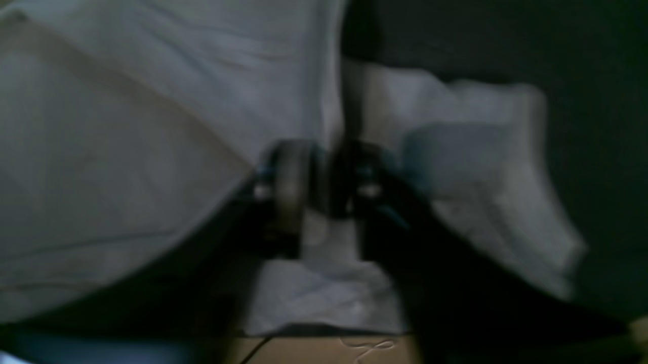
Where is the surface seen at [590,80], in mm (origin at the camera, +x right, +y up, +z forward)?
(119, 46, 122)

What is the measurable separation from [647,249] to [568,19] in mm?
112

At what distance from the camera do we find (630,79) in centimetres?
11.8

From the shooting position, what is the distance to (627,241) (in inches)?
5.04

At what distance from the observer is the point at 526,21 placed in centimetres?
12.1

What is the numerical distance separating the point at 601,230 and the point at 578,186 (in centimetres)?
2.5

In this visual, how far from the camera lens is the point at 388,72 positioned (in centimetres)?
12.7

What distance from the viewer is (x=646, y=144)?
11.7cm

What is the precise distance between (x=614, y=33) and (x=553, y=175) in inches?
2.54

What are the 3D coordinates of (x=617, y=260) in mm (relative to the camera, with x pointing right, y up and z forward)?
(141, -38, 131)

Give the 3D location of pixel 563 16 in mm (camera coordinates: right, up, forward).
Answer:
(104, 73, 119)

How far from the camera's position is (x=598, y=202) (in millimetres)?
126

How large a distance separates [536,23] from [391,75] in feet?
0.221

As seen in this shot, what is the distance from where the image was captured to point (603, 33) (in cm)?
11.8

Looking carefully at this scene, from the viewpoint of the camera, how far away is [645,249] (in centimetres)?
12.6

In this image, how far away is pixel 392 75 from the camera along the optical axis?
0.127 metres

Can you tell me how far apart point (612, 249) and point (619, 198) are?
26 millimetres
